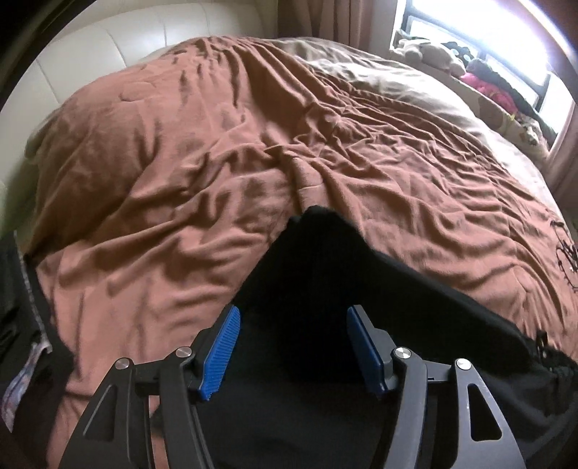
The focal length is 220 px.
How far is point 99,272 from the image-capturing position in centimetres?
18.3

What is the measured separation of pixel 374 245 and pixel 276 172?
139 mm

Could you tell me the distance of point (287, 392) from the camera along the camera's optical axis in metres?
0.142

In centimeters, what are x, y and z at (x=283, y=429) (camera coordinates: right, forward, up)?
(-0.5, 12.3, -13.1)

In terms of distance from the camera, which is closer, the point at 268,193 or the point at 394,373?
the point at 394,373

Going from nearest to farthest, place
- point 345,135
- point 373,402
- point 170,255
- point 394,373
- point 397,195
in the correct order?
point 394,373 → point 373,402 → point 170,255 → point 397,195 → point 345,135

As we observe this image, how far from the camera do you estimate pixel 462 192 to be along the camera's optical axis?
29.2cm

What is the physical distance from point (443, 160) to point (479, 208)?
0.130m

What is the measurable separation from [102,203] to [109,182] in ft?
0.093

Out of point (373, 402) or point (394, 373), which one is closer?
point (394, 373)

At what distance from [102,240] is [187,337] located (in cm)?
16.6

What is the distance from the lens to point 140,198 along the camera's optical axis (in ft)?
0.654

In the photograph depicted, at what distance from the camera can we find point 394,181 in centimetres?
26.4

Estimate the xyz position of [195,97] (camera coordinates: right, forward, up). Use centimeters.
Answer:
(-14.0, 25.0, 22.5)

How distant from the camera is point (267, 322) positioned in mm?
174

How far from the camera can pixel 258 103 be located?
1.099 ft

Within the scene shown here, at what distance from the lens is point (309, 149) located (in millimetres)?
286

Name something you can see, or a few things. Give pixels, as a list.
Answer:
- black pants (311, 274)
